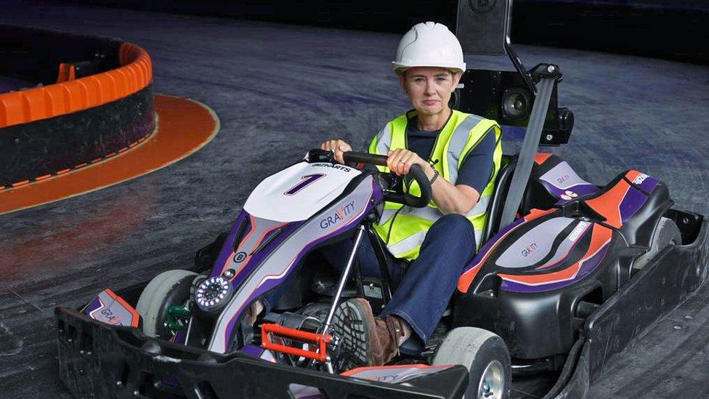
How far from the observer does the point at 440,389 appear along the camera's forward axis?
221cm

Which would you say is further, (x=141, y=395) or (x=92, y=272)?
(x=92, y=272)

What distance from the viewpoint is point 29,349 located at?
10.9 ft

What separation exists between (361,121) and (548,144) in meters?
3.71

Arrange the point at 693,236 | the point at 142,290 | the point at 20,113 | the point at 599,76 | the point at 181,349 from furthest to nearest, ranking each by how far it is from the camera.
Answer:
the point at 599,76 > the point at 20,113 > the point at 693,236 > the point at 142,290 > the point at 181,349

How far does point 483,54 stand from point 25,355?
1.99 metres

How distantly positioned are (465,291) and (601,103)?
5189 mm

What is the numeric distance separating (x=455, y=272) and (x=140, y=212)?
8.51 feet

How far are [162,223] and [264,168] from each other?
1211 millimetres

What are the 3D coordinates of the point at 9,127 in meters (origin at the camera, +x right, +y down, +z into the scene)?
(-1.91, -0.40, 5.36)

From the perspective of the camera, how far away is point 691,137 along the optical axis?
646cm

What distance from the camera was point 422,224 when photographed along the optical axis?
3016 millimetres

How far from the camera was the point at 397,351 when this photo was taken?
2.62 metres

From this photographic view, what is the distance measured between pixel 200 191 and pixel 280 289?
279cm

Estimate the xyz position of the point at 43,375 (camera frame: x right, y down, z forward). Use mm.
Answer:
(-1001, 566, 3133)

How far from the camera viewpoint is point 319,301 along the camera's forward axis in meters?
3.03

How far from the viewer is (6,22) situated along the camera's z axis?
14.5 meters

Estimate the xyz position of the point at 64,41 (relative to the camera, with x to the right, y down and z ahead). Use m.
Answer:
(-2.63, -1.43, 8.82)

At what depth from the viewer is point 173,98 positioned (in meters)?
8.30

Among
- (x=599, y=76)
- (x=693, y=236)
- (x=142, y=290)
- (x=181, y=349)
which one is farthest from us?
(x=599, y=76)

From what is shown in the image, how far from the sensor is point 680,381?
9.88ft

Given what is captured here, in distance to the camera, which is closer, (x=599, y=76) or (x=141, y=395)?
(x=141, y=395)

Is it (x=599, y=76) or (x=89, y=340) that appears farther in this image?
(x=599, y=76)
